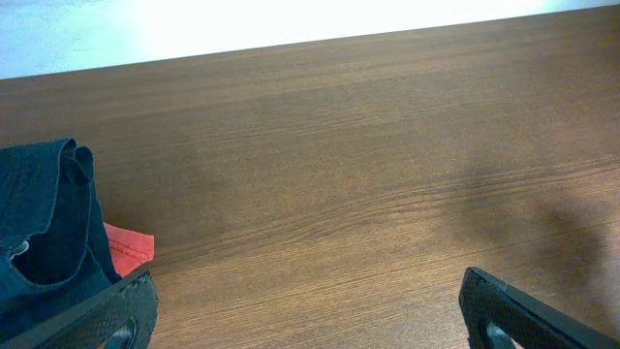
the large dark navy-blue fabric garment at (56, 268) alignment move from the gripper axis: Left 19.8cm, down 10.0cm.
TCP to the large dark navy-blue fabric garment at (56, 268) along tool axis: 11.5cm.
